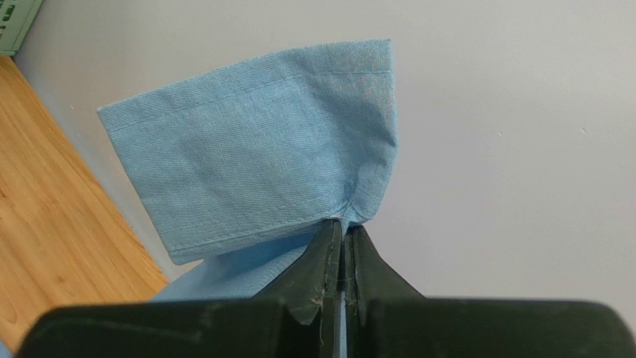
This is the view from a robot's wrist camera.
Q1. how far point (454,231) from point (335,224)
Measure in cm. Tell me briefly.
A1. Estimated: 23.3 cm.

Q2. What's the depth of point (454,231) in this frame? Measure in cm. Answer in a sentence.
A2. It's 34.2 cm away.

Q3. camera to point (628,182) distance pls
Measure in cm. Answer in a sentence.
A3. The camera is 27.7 cm from point (628,182).

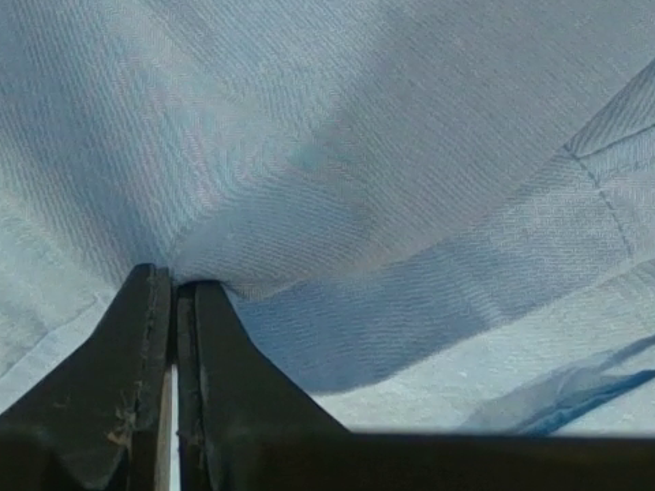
Q4. how far point (461,311) from point (66,4)
Measure in cm. Tell me briefly.
A4. Estimated: 9.7 cm.

Q5. What's the depth of point (109,68) in this frame? Measure in cm. Answer in a sentence.
A5. It's 15.3 cm away.

Q6. camera to point (516,216) distance pls
Measure in cm. Answer in a sentence.
A6. The camera is 17.7 cm from point (516,216).

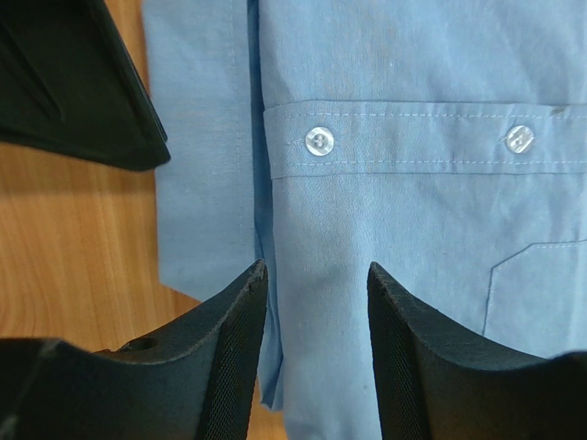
Q7. how far point (36,366) from point (347,60)
Measure in cm. Tell me briefly.
A7. Estimated: 15.8 cm.

Q8. What's the depth of point (36,366) in this frame? Measure in cm. Answer in a sentence.
A8. It's 3.3 cm away.

Q9. camera to point (13,159) distance pls
Measure in cm. Answer in a sentence.
A9. The camera is 17.5 cm from point (13,159).

